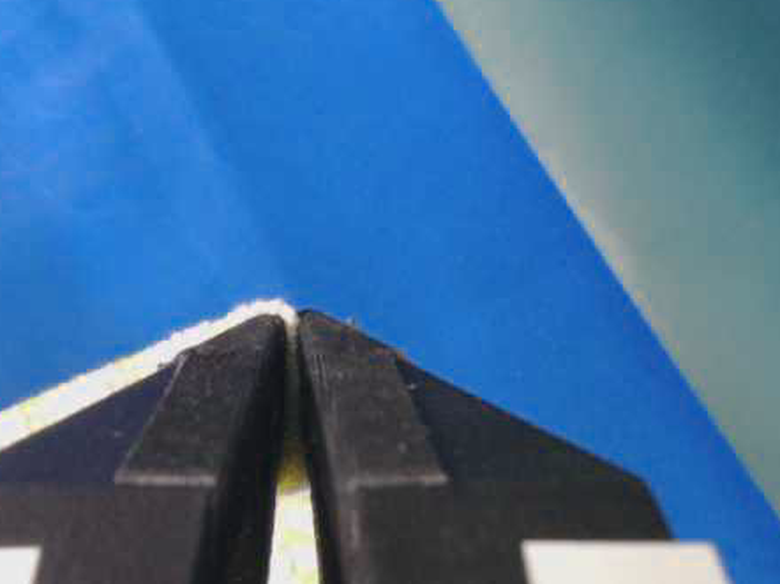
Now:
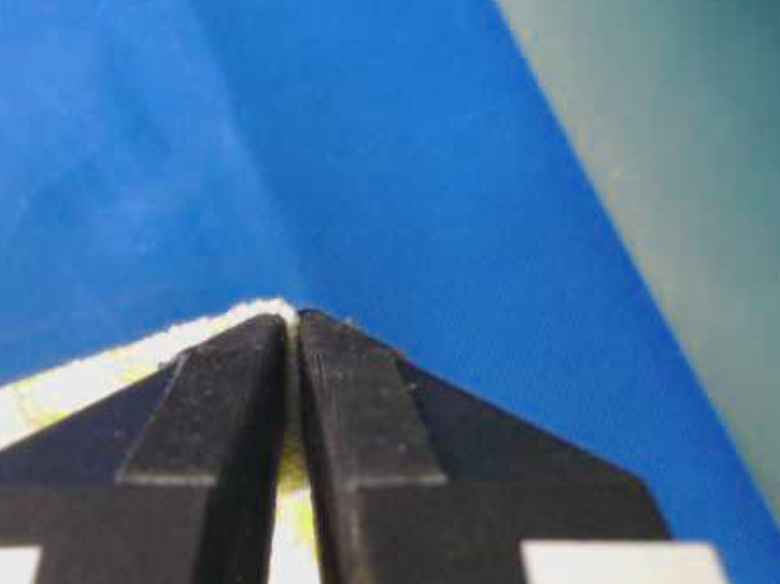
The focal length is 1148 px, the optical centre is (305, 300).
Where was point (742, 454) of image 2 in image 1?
[609, 256]
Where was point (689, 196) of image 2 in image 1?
[549, 43]
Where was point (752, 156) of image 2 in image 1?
[604, 4]
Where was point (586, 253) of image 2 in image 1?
[460, 97]
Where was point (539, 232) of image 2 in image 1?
[417, 82]
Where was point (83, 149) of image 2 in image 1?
[5, 41]
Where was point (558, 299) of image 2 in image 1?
[437, 137]
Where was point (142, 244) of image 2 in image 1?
[61, 118]
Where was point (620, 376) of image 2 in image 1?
[496, 199]
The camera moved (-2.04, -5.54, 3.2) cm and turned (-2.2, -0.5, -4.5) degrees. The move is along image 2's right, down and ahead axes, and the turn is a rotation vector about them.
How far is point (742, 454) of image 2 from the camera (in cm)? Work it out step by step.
In image 1: (609, 256)
Lens distortion: small
Corrected for the turn = (609, 256) rotated by (2.2, 0.5, 4.5) degrees = (625, 236)
Parallax in y = 236 - 454 = -218 px
Pixels from centre = 236 - 300 = -64 px
Depth = (focal length * move down - pixels from centre * move ahead) / parallax = (1148 * (-5.54) - (-64) * 3.2) / (-218) = (-6359.92 - (-204.8)) / (-218) = -6155.12 / (-218) = 28.2 cm
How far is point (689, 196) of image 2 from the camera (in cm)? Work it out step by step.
In image 1: (549, 43)
Lens distortion: small
Corrected for the turn = (549, 43) rotated by (2.2, 0.5, 4.5) degrees = (583, 16)
Parallax in y = 16 - 196 = -180 px
Pixels from centre = 16 - 300 = -284 px
Depth = (focal length * move down - pixels from centre * move ahead) / parallax = (1148 * (-5.54) - (-284) * 3.2) / (-180) = (-6359.92 - (-908.8)) / (-180) = -5451.12 / (-180) = 30.3 cm
